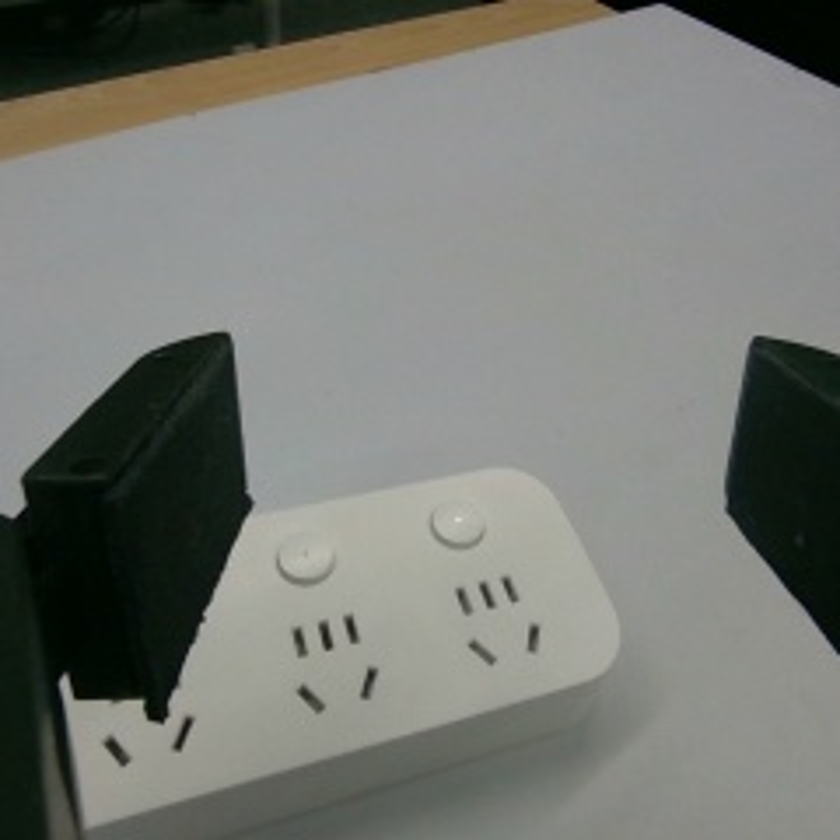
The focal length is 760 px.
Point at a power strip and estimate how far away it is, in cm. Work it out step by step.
Pixel: (404, 649)
Endpoints: (286, 513), (371, 787)
Apparent size = √((371 - 286)² + (787 - 513)²) = 287 px
True size ≈ 7.1 cm
Depth = focal length · true size / apparent size = 760 · 7.1 / 287 = 18.8 cm
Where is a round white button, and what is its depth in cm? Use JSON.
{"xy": [456, 523], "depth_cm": 20.6}
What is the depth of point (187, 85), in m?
0.473
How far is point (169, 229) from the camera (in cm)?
33.9
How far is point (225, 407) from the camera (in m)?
0.100
